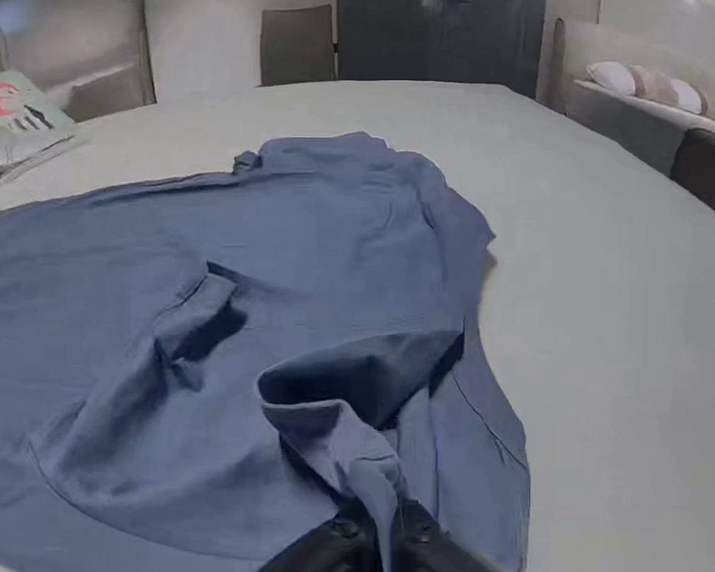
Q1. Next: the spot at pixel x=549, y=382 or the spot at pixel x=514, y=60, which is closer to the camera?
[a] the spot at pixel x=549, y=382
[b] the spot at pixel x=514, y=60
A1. [a]

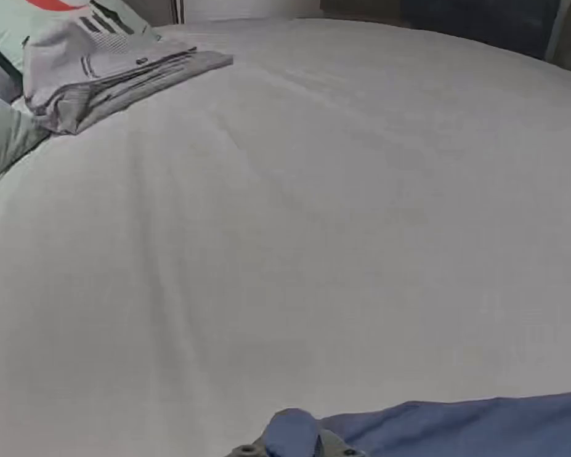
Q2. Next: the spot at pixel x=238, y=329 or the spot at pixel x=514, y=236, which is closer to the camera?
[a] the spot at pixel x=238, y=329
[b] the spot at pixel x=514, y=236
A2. [a]

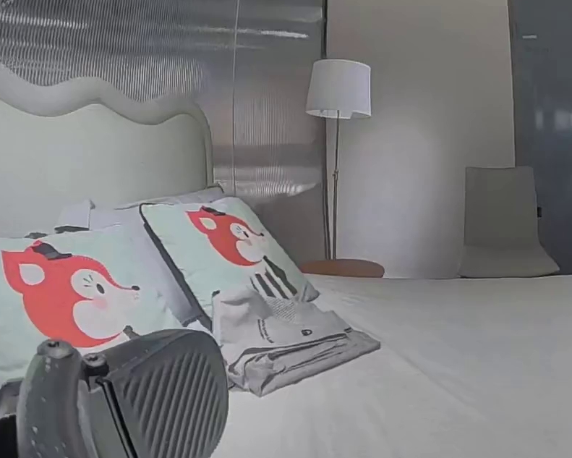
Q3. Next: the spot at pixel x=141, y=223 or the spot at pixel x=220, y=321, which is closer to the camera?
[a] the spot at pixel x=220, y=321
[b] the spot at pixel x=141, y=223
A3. [a]

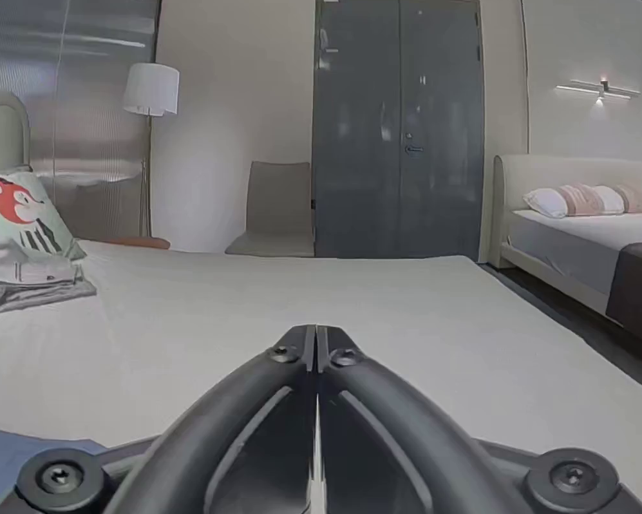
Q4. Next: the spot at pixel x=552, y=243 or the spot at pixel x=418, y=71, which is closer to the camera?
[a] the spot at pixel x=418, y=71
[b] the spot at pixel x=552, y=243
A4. [b]

